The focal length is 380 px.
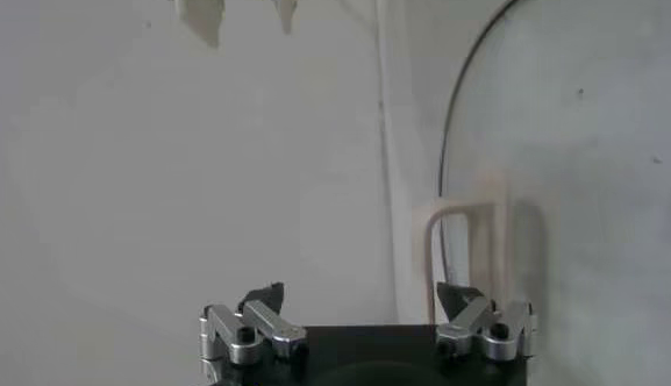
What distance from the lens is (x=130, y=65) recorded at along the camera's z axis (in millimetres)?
538

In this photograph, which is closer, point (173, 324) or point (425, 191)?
point (425, 191)

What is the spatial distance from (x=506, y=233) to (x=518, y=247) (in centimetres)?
1.8

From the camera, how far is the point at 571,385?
7.58 inches

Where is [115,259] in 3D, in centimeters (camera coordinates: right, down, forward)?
(-33.4, 10.2, 58.0)

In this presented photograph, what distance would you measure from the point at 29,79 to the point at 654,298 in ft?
2.287

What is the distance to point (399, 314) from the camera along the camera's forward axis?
596mm

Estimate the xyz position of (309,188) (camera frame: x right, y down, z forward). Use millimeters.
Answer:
(-39, -6, 586)

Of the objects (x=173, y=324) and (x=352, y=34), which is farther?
(x=173, y=324)

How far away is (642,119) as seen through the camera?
0.457ft

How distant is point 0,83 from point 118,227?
24.6 cm

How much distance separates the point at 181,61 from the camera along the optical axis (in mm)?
543

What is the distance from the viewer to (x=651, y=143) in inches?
5.36

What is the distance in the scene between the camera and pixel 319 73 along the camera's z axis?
0.560 meters

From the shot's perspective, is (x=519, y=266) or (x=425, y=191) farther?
(x=425, y=191)

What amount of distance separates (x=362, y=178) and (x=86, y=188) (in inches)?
16.02

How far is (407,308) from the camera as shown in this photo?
21.23 inches

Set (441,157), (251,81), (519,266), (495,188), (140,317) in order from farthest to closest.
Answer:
(140,317)
(251,81)
(441,157)
(495,188)
(519,266)

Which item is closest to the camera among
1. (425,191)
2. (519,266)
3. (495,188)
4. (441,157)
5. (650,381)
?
(650,381)

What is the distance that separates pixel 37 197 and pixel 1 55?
196 mm

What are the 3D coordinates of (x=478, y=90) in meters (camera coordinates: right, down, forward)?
(0.099, -0.071, 0.262)

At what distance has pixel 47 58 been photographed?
1.734 ft

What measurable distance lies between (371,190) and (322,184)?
7.6 cm
